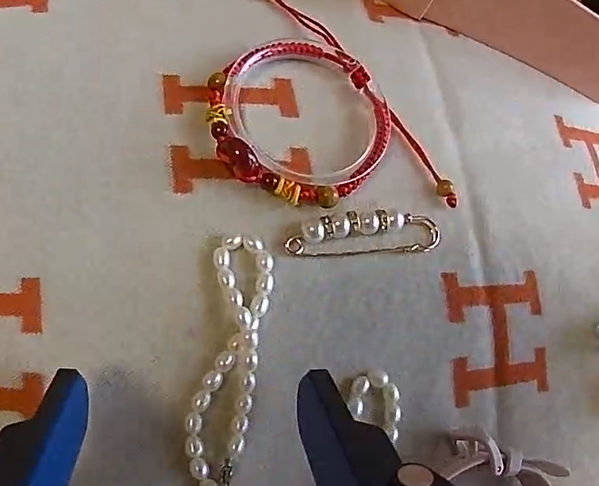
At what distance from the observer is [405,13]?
195 millimetres

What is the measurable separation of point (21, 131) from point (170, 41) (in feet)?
0.204

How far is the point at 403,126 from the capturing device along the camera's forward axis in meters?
0.173

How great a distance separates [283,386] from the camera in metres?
0.139

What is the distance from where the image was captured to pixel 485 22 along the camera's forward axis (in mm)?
190

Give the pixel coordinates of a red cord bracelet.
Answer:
(295,125)

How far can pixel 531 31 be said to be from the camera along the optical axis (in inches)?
7.41

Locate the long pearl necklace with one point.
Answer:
[235,356]

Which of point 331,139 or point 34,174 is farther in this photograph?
point 331,139

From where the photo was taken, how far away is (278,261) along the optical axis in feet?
0.490

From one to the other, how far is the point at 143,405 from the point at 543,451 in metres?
0.146

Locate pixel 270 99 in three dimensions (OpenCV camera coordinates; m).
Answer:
(-0.009, -0.050, 0.164)

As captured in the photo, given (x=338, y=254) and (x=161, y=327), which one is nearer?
(x=161, y=327)

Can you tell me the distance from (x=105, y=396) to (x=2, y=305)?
1.63 inches

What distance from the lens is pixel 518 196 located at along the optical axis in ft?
0.599

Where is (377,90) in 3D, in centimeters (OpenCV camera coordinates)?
(3.1, -5.6, 17.4)

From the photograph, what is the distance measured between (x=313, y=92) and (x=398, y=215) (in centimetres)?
5.3

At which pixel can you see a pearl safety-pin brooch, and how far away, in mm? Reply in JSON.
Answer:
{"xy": [362, 233], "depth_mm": 157}

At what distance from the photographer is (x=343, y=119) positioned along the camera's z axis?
0.556 ft

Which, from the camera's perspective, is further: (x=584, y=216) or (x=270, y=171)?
(x=584, y=216)
